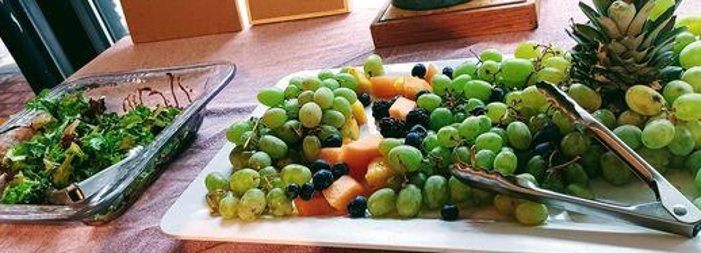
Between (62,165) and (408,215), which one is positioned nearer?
(408,215)

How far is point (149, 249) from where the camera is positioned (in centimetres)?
62

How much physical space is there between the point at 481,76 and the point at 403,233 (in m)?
0.25

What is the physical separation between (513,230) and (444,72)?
0.96 feet

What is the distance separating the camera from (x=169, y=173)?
0.75 metres

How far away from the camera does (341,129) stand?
642mm

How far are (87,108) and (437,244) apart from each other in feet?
2.21

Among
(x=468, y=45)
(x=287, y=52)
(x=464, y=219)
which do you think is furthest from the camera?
(x=287, y=52)

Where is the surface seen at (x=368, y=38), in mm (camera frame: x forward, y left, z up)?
(1021, -33, 159)

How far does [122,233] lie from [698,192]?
0.59 meters

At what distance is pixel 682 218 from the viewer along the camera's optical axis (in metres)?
0.39

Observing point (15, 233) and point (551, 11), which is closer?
point (15, 233)

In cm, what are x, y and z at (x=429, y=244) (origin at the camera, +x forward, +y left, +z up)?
(46, -6, -10)

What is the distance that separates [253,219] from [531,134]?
28cm

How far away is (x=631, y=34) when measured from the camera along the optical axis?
0.51m

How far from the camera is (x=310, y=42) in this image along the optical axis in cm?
107

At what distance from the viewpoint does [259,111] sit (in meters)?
0.76

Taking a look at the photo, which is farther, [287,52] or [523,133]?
[287,52]

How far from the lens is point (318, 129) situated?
0.62 metres

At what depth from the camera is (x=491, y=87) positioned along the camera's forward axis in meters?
0.62

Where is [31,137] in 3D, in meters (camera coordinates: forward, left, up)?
(0.88, 0.50, -0.02)

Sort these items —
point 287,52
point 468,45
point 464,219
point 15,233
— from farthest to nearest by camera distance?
point 287,52 > point 468,45 > point 15,233 > point 464,219

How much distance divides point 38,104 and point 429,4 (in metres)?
0.66
